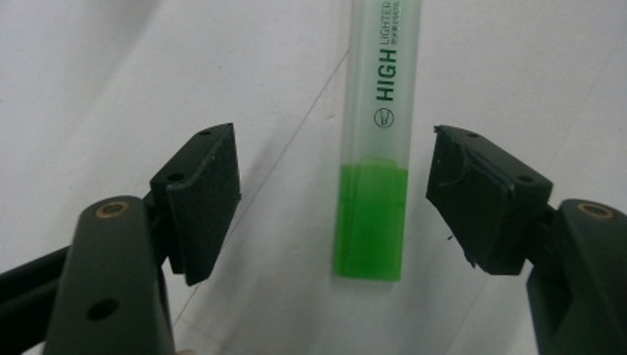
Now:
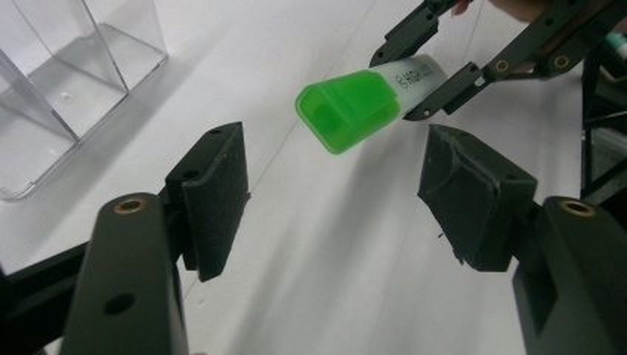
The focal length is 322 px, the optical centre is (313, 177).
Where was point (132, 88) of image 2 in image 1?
out of view
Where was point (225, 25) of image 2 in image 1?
out of view
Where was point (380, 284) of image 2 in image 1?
[557, 113]
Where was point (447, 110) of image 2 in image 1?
moved
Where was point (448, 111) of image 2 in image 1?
moved
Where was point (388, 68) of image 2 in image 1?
moved
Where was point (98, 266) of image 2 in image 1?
on the gripper
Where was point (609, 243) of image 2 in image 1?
on the gripper
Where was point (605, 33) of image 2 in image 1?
moved
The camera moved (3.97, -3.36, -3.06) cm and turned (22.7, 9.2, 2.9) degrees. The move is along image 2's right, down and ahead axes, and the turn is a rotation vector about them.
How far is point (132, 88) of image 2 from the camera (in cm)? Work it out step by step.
Match in image 1: out of view, so can't triangulate
Estimated depth ≈ 20.2 cm
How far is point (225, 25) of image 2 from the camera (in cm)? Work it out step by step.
Match in image 1: out of view, so can't triangulate
Estimated depth ≈ 24.2 cm
